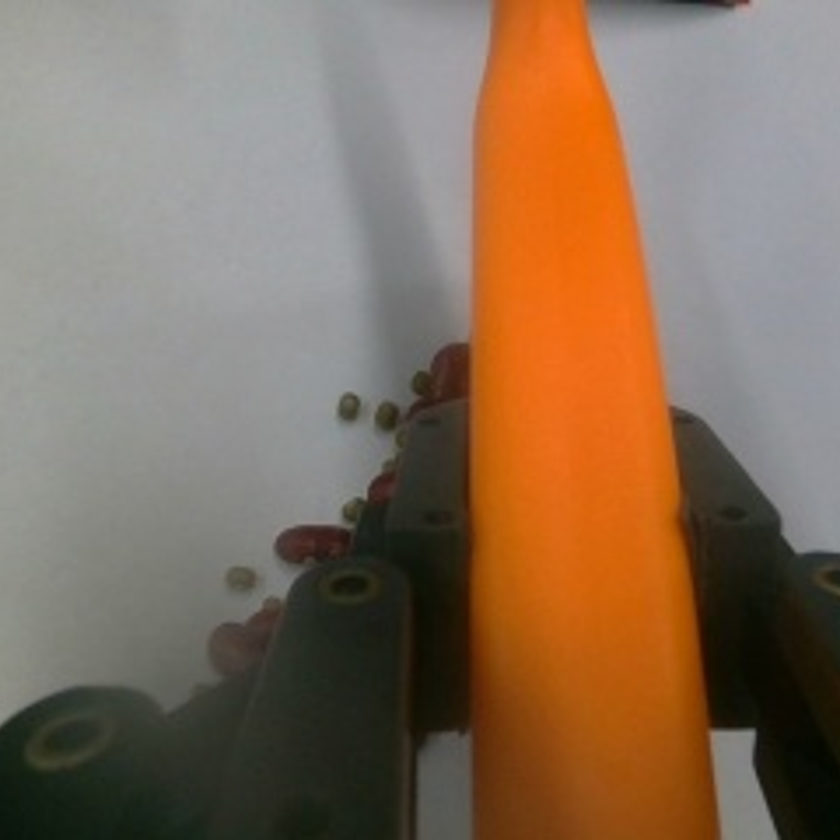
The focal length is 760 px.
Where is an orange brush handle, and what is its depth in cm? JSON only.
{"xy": [589, 684], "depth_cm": 6.9}
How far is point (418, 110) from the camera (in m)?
0.213
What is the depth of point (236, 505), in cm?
14.8
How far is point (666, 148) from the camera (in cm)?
21.4
